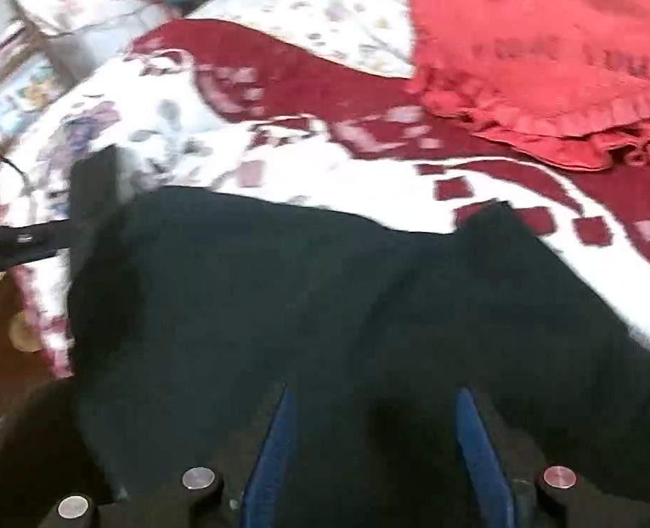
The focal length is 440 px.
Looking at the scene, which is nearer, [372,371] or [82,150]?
[372,371]

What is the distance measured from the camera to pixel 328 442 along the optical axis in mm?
148

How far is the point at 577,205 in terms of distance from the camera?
20.6 cm

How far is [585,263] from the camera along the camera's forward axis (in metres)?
0.182

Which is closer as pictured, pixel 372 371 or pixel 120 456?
pixel 372 371

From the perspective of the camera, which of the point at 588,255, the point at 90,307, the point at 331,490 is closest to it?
the point at 331,490

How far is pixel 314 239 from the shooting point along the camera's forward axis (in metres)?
0.215

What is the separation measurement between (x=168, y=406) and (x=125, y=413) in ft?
0.110

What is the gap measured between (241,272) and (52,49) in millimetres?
1484

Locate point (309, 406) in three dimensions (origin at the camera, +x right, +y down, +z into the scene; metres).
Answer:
(-0.006, 0.054, 0.160)

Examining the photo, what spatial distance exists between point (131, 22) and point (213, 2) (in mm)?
635

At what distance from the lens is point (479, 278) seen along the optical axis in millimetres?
166

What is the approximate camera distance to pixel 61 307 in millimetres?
404

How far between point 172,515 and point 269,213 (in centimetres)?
18.8

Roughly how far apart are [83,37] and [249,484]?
5.265ft

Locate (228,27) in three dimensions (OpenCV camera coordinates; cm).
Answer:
(-14.3, -33.4, 54.5)

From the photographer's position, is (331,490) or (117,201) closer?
(331,490)

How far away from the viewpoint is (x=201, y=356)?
197mm

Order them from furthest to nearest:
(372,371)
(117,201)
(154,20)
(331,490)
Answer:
(154,20)
(117,201)
(372,371)
(331,490)

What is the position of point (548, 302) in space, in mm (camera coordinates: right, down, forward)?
(82, 14, 145)

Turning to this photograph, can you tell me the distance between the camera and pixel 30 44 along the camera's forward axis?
1.078 m

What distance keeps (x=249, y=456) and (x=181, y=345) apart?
13.2cm

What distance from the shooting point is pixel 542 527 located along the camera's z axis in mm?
60
